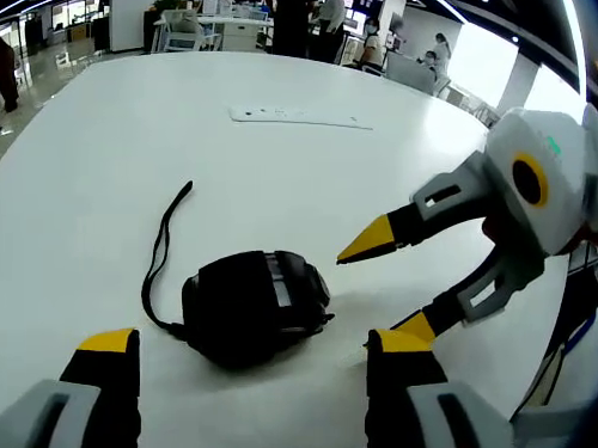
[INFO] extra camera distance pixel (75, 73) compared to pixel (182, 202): 2070 millimetres.
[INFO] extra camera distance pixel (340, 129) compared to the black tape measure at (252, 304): 333 millimetres.
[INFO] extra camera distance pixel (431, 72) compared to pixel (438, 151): 617 millimetres.
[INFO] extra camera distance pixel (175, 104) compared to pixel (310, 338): 190 millimetres.
